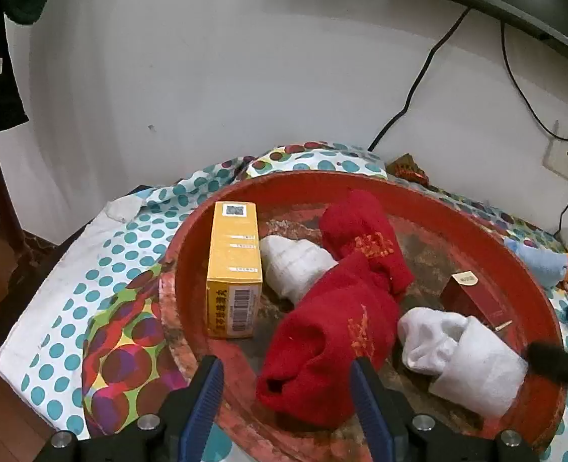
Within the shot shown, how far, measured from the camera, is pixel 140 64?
530mm

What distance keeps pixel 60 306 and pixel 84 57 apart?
592 mm

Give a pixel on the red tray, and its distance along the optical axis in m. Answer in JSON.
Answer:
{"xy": [537, 294], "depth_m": 0.213}

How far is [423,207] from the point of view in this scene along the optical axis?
335mm

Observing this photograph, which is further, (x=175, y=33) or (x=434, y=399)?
(x=175, y=33)

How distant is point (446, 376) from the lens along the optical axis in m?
0.144

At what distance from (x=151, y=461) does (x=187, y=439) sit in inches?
0.48

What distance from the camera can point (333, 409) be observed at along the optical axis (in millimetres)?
131

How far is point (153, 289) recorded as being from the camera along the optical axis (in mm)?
225

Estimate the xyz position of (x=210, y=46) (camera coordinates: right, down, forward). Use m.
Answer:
(-0.130, -0.340, 0.478)

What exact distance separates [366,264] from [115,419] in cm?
18.2

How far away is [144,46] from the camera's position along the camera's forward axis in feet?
1.660

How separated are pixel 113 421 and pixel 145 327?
0.229ft

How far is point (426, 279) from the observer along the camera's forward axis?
26.4 cm

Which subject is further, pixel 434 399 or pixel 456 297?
pixel 456 297

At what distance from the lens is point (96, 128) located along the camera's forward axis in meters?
0.646

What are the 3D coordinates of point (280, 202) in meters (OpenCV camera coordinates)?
(-0.003, -0.030, 0.325)
